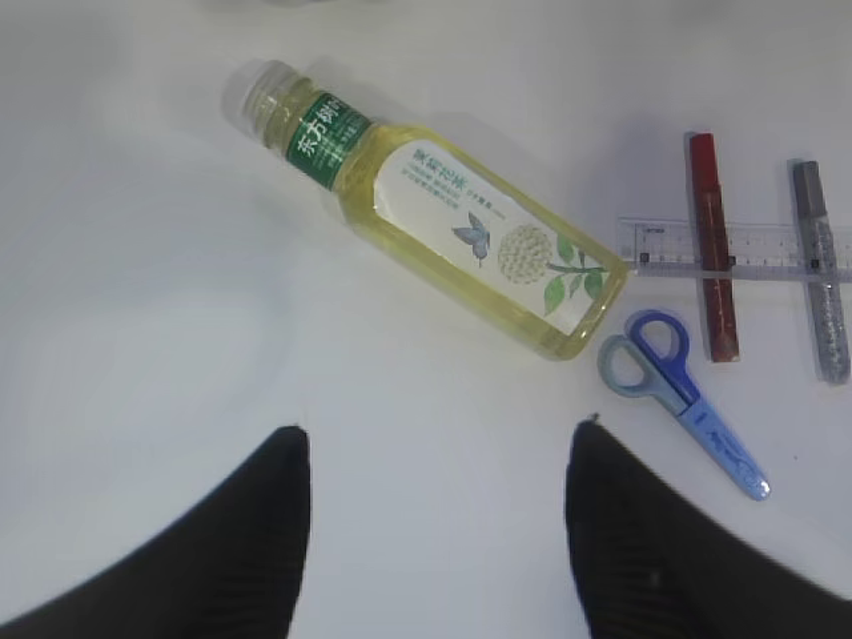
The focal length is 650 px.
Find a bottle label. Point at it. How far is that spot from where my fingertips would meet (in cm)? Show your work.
Where the fingertips would meet: at (439, 470), depth ≈ 12.0 cm
Bottle label: at (333, 127), depth ≈ 31.8 cm
Forward = object depth - fingertip depth = 31.8 - 12.0 = 19.8 cm
Right of the fingertips ≈ -4.7 cm
Down from the fingertips ≈ -11.5 cm
Distance = √(forward² + right² + down²) = √(19.8² + (-4.7)² + (-11.5)²) = 23.4 cm
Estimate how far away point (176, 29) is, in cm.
36.4
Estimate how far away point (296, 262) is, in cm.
36.1
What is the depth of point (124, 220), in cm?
35.4
